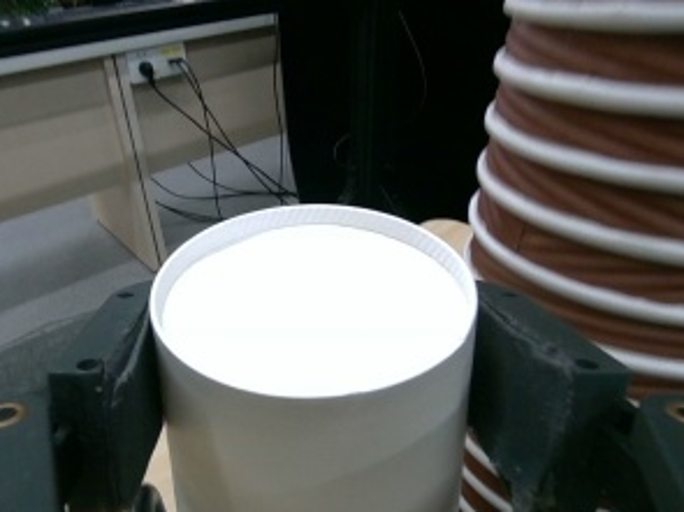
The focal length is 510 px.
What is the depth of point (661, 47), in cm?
8.9
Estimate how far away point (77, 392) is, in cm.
7.0
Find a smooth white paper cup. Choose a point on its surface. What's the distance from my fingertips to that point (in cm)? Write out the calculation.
Where the fingertips would meet: pixel (314, 311), depth ≈ 11.4 cm
Smooth white paper cup: pixel (314, 302), depth ≈ 8.9 cm
Ahead = object depth - fingertip depth = 8.9 - 11.4 = -2.5 cm
Right of the fingertips ≈ -0.2 cm
Down from the fingertips ≈ -0.3 cm
Straight-line distance = √(ahead² + right² + down²) = √((-2.5)² + (-0.2)² + (-0.3)²) = 2.5 cm
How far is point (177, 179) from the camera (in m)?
1.815
